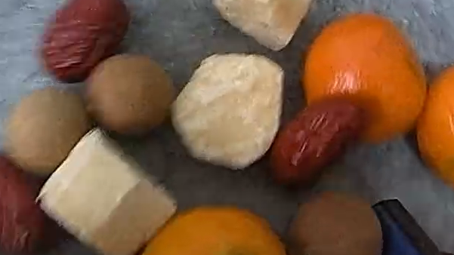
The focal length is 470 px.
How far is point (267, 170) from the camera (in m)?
0.116
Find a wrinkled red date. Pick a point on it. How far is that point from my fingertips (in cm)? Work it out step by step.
Where the fingertips would meet: at (166, 191), depth ≈ 13.1 cm
Wrinkled red date: at (325, 128), depth ≈ 10.4 cm
Forward = object depth - fingertip depth = 10.4 - 13.1 = -2.7 cm
Right of the fingertips ≈ 3.7 cm
Down from the fingertips ≈ -2.1 cm
Straight-line distance = sqrt(forward^2 + right^2 + down^2) = sqrt((-2.7)^2 + 3.7^2 + (-2.1)^2) = 5.0 cm
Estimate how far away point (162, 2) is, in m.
0.137
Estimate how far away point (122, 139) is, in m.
0.119
